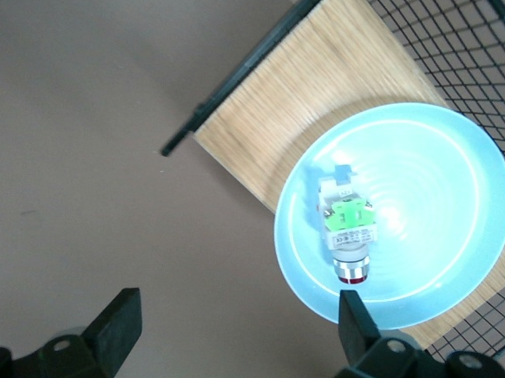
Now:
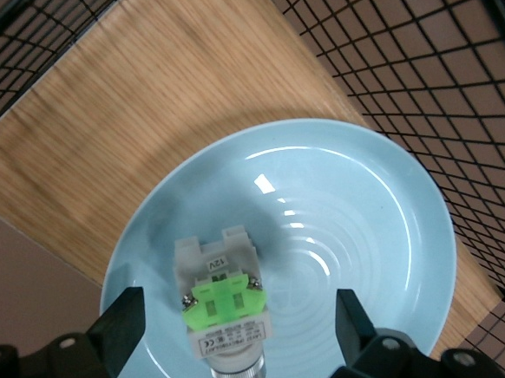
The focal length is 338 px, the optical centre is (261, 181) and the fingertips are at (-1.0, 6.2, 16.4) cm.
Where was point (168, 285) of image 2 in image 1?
[308, 208]
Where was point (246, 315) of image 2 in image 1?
[362, 225]
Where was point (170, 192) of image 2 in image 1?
[317, 149]
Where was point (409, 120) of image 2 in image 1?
[480, 103]
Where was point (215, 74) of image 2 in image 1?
[347, 74]
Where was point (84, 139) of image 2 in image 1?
[267, 115]
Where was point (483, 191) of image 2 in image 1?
out of view
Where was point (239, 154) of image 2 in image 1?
[360, 126]
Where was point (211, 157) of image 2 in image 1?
[342, 128]
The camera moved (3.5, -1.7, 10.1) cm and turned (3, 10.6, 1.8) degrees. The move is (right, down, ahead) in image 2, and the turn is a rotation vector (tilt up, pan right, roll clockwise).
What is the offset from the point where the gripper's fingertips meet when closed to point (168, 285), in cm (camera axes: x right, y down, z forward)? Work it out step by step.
Match in image 1: (308, 208)
Lens distortion: small
Corrected for the turn = (308, 208) rotated by (-3, -10.6, -1.8) degrees = (246, 225)
Disparity in x = 246 - 168 = 78 px
Pixels from centre = 246 - 261 = -15 px
Depth = (focal length · move right - pixels from centre · move ahead) / disparity = (338 · 3.5 - (-15) · 10.1) / 78 = (1183 - (-151.5)) / 78 = 1334.5 / 78 = 17.1 cm
Right of the camera = (x - centre x) · depth / focal length = (168 - 261) · 17.1 / 338 = -4.7 cm
Down from the camera = (y - centre y) · depth / focal length = (285 - 181) · 17.1 / 338 = 5.3 cm
Offset = (right, down, depth) - fingertips = (-4.7, 5.3, 17.1) - (-1.0, 6.2, 16.4) = (-3.7, -0.9, 0.7) cm
Between the fingers? maybe
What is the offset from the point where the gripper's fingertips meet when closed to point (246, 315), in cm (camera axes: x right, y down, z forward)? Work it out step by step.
Match in image 1: (362, 225)
Lens distortion: small
Corrected for the turn = (362, 225) rotated by (-3, -10.6, -1.8) degrees = (299, 239)
Disparity in y = 239 - 315 = -76 px
Pixels from centre = 239 - 181 = 58 px
Depth = (focal length · move down - pixels from centre · move ahead) / disparity = (338 · (-1.7) - 58 · 10.1) / (-76) = (-574.6 - 585.8) / (-76) = -1160.4 / (-76) = 15.3 cm
Right of the camera = (x - centre x) · depth / focal length = (246 - 261) · 15.3 / 338 = -0.7 cm
Down from the camera = (y - centre y) · depth / focal length = (315 - 181) · 15.3 / 338 = 6.1 cm
Offset = (right, down, depth) - fingertips = (-0.7, 6.1, 15.3) - (-1.0, 6.2, 16.4) = (0.3, -0.1, -1.1) cm
Between the fingers? yes
